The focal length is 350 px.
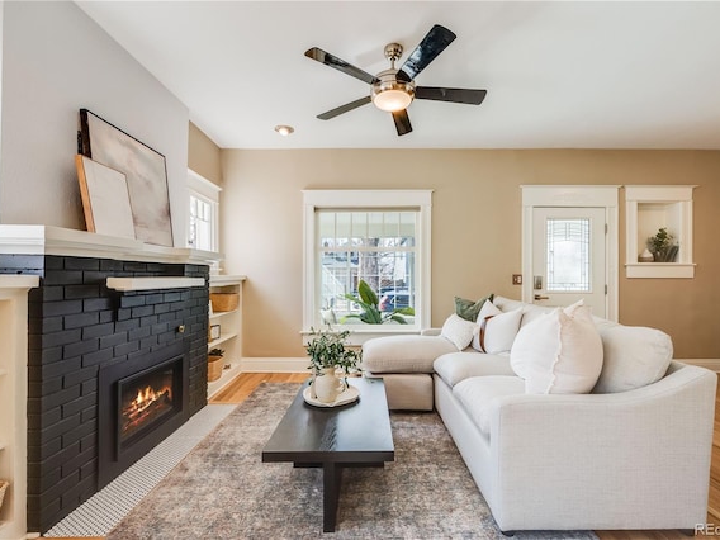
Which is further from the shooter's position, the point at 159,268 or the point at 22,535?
the point at 159,268

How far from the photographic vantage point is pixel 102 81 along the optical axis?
7.21 feet

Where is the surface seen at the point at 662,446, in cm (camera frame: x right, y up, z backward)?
(127, -74, -143)

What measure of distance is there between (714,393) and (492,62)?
227 centimetres

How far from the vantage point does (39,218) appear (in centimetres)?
179

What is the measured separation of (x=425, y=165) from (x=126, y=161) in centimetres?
295

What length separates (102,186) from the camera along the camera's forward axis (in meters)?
2.09

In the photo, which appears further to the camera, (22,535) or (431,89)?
(431,89)

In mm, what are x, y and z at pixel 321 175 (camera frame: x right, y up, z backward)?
(-449, 1110, -4158)

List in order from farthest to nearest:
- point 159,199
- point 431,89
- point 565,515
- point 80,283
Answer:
point 159,199, point 431,89, point 80,283, point 565,515

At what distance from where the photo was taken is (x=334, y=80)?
2.64m

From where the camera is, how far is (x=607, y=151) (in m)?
4.01

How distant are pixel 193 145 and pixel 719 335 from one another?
242 inches

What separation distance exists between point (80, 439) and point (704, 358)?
5814 mm

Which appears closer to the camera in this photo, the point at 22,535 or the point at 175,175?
the point at 22,535

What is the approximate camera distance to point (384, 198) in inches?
161

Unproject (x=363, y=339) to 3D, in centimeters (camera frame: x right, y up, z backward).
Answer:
(4, -80, -410)

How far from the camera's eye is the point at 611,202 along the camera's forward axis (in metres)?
3.99

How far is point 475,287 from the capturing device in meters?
4.07

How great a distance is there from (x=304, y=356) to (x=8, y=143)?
10.2 ft

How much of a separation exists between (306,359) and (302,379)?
0.30m

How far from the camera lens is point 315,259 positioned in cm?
421

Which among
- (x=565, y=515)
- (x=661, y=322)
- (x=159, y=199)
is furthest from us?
(x=661, y=322)
